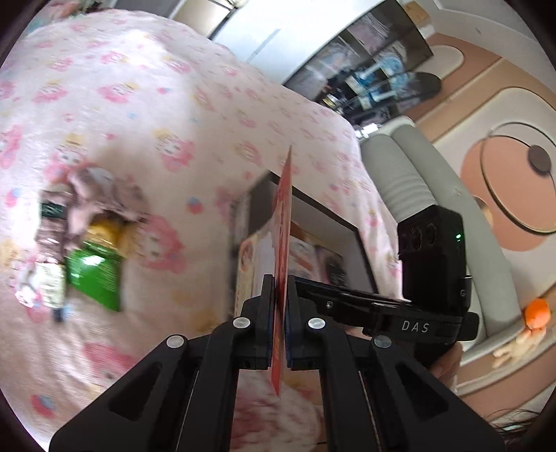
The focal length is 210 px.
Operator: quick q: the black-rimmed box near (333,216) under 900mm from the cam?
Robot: Yep
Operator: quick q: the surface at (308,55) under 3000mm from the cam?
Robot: Yep
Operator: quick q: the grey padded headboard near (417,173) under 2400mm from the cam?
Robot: Yep
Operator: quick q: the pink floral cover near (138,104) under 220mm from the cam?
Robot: Nope
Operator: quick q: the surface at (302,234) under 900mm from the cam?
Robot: Yep
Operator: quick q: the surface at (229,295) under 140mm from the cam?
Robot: Nope
